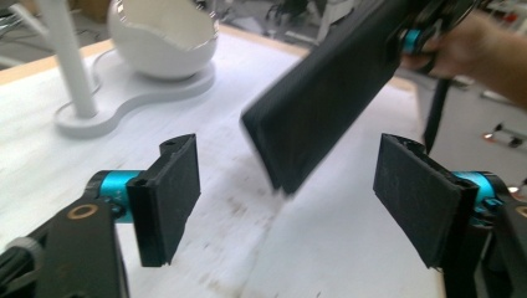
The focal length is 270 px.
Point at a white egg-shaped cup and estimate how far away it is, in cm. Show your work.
Location: (148, 47)
Edge pixels: (112, 40), (216, 40)
Span in pixels = 216 - 112 = 104 px
True span ≈ 12.6 cm
Distance = focal length * true span / span in pixels = 270 * 12.6 / 104 = 32.7 cm
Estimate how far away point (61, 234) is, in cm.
6.1
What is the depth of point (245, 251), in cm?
21.4
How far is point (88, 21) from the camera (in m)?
2.169
